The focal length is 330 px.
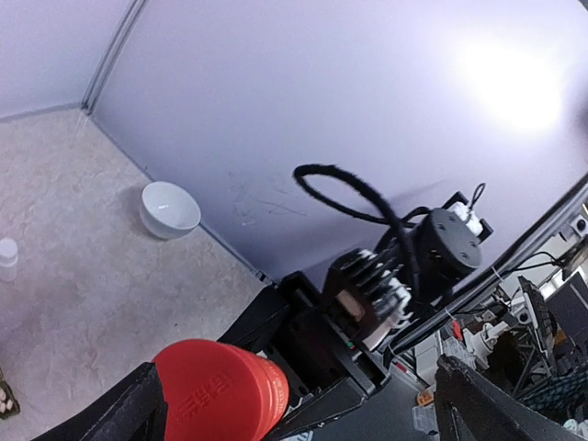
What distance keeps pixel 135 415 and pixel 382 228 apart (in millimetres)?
640

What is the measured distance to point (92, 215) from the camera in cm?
49.2

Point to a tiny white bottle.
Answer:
(7, 258)

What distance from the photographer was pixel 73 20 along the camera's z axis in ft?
1.54

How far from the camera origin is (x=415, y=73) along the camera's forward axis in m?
0.54

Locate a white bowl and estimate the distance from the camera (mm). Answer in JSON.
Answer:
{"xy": [169, 210], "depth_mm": 596}

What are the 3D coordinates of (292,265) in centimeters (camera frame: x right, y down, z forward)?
(-0.6, 10.5, 75.5)

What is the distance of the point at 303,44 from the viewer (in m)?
0.57

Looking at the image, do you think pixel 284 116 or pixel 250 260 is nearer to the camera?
pixel 284 116

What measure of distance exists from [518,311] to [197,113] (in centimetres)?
92.3

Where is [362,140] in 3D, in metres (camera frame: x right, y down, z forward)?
(0.132, -0.158, 0.614)

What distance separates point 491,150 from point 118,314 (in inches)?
28.28

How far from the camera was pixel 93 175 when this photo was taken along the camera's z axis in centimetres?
55.1

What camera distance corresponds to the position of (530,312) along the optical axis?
0.53 meters

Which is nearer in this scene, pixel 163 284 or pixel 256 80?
pixel 163 284

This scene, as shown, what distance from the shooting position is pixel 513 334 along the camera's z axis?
3.18 m

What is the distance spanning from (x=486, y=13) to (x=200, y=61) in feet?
1.96

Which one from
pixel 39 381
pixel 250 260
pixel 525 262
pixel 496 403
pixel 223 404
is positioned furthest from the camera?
pixel 250 260

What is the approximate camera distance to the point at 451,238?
21.1cm
